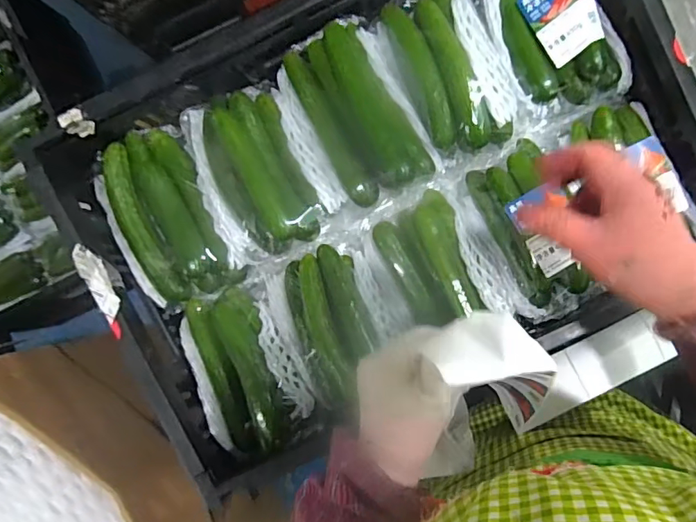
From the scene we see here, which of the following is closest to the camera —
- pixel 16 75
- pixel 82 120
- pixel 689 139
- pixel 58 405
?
pixel 689 139

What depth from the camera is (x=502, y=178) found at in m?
0.47

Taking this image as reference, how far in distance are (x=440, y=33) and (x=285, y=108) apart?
0.17 m

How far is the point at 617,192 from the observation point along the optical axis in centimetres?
30.6

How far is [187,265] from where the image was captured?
547mm

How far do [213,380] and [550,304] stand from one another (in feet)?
1.19

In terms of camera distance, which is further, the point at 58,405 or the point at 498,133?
the point at 58,405

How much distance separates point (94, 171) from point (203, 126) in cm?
12.5

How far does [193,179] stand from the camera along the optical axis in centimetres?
56.1

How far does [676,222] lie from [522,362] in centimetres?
15.6

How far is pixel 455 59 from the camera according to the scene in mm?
483

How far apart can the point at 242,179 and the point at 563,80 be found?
1.078ft

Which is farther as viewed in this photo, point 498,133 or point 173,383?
point 173,383

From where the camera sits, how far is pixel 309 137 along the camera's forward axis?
0.55 metres

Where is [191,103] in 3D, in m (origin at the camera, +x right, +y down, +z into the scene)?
(-0.153, -0.157, 0.583)

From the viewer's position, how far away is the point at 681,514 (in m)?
0.18

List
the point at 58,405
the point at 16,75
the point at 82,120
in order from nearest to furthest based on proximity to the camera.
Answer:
the point at 82,120
the point at 58,405
the point at 16,75

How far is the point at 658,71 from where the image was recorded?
1.504ft

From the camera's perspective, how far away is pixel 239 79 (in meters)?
0.57

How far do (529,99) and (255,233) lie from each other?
12.07 inches

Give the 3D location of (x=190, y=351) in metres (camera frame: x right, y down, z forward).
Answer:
(-0.162, 0.102, 0.568)

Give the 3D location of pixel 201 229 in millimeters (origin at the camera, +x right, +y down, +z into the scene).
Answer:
(-142, -27, 556)

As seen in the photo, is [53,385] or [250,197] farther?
[53,385]
